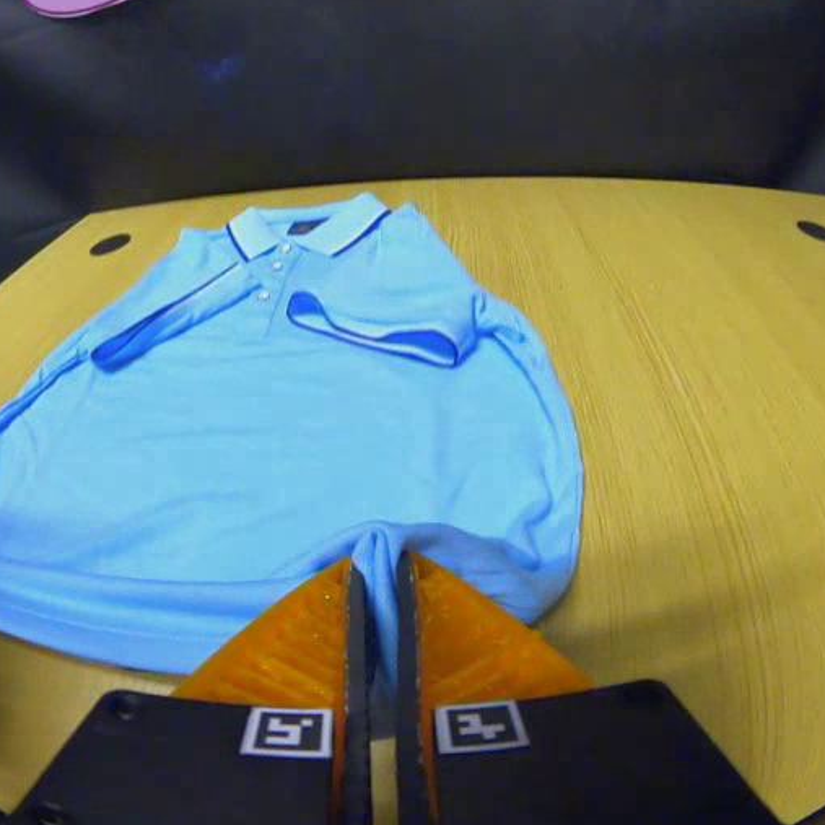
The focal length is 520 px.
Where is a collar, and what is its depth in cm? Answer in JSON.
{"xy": [350, 215], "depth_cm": 49.5}
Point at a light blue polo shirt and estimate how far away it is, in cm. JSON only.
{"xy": [300, 410], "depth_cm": 29.4}
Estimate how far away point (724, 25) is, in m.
0.418
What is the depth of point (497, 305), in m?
0.340
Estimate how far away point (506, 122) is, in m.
0.558
